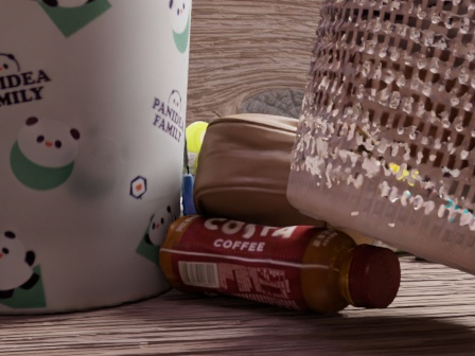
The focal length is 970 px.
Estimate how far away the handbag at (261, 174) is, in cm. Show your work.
Endpoints: (207, 126), (323, 224)
True size ~ 11.9 cm
Apparent size = sqrt((323 - 207)**2 + (224 - 126)**2) = 152 px
Distance = focal length * true size / apparent size = 970 * 11.9 / 152 = 75.9 cm
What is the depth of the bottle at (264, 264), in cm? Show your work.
Endpoints: (160, 247), (400, 282)
True size ~ 16.5 cm
Apparent size = sqrt((400 - 160)**2 + (282 - 247)**2) = 243 px
Distance = focal length * true size / apparent size = 970 * 16.5 / 243 = 65.9 cm
